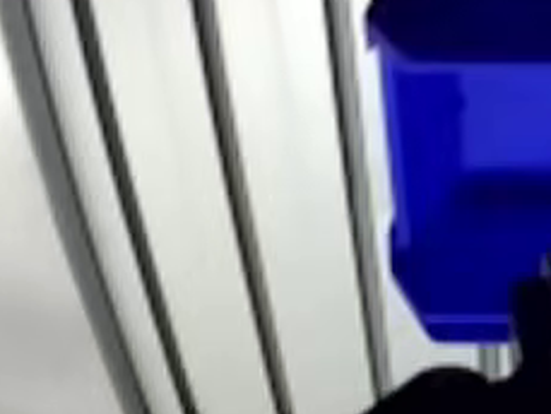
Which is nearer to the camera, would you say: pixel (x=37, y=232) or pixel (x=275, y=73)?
pixel (x=275, y=73)

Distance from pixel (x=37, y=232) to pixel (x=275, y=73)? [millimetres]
~135 millimetres

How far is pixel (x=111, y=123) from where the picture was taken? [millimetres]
~381 millimetres

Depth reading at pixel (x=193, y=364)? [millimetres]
~440 millimetres

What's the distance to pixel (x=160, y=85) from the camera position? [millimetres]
~359 millimetres

